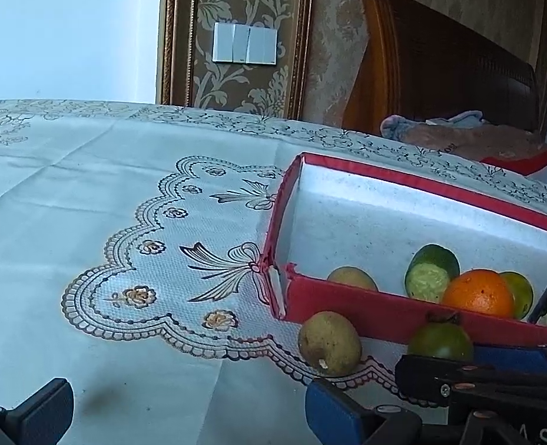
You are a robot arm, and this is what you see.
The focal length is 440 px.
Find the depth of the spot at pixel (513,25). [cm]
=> About 201.8 cm.
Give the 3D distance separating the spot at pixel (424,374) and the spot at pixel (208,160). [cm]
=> About 31.9 cm, straight-line.
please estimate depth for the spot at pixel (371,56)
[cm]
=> Around 122.0 cm.
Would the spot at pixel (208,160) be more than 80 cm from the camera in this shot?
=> No.
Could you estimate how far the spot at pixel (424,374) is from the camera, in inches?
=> It's 6.8 in away.
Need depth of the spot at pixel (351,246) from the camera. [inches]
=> The camera is 12.4 in from the spot at pixel (351,246).
